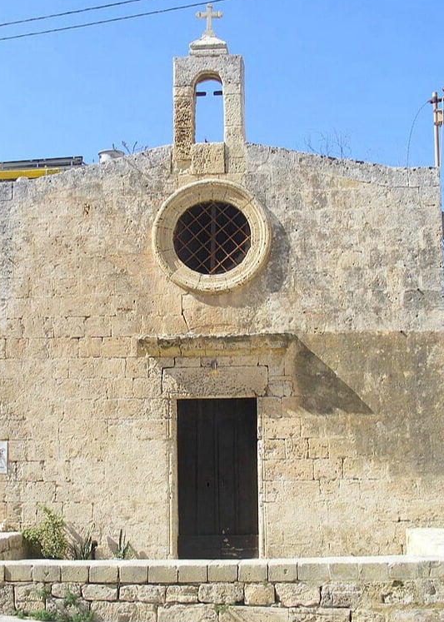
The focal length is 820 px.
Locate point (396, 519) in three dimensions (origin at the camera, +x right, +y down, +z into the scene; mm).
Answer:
(1940, 2321, 9166)

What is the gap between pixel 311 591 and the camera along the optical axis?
6635mm

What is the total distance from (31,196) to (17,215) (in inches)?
11.2

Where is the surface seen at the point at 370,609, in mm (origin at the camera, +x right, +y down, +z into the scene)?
(1188, 2390, 6589)

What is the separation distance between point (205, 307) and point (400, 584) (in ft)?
13.7

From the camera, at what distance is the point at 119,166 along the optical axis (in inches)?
395

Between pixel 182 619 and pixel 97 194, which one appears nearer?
pixel 182 619

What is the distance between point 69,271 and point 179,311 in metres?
1.43

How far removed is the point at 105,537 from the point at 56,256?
3.38 metres

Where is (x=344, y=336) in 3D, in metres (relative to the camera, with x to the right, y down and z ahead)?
(1.41, 0.30, 9.50)

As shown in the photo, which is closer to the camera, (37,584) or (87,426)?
(37,584)

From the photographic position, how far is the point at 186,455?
34.2 ft

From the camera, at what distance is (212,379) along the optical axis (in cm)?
955

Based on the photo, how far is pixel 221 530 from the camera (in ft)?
33.4

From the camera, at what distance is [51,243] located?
32.8 ft

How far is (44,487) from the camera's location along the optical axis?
959cm

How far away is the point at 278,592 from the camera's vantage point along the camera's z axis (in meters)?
6.68

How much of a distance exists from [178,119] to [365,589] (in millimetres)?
5968

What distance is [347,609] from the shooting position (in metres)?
6.60

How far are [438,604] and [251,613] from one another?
59.1 inches
